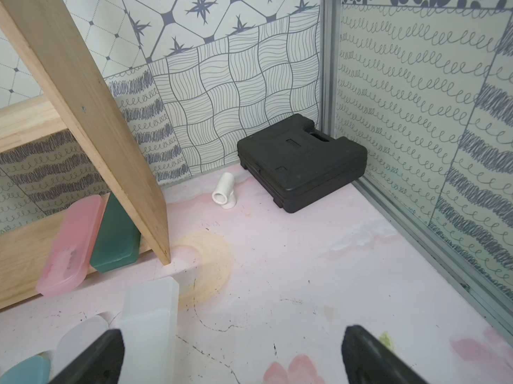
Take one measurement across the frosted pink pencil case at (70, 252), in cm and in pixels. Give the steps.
True size ≈ 20.9 cm
Edge pixels: (55, 295), (93, 195)
Size in the image = sqrt((93 - 55)^2 + (295 - 195)^2) = 107 px
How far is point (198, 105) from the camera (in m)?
0.569
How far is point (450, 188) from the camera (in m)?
0.362
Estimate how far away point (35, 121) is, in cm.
27.2
